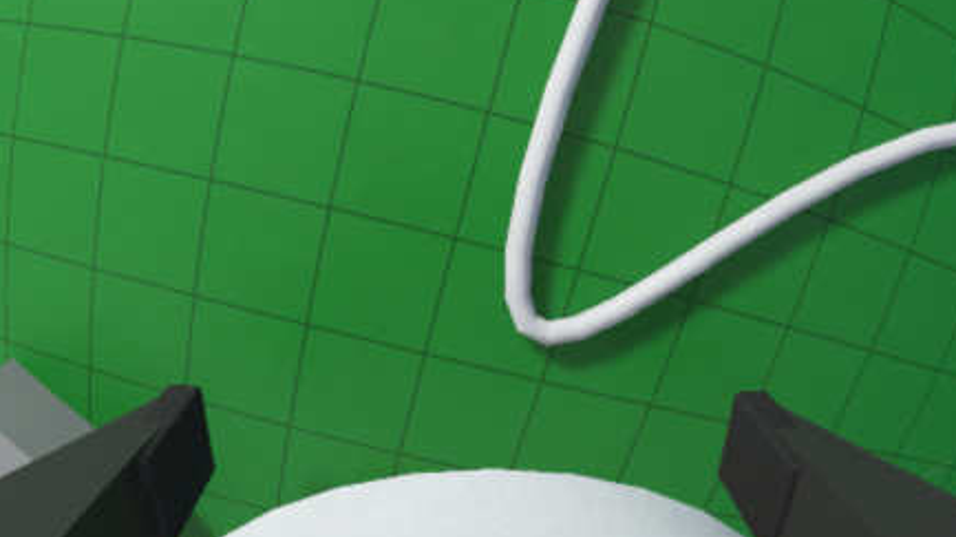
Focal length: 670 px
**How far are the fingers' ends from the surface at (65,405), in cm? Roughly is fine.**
10

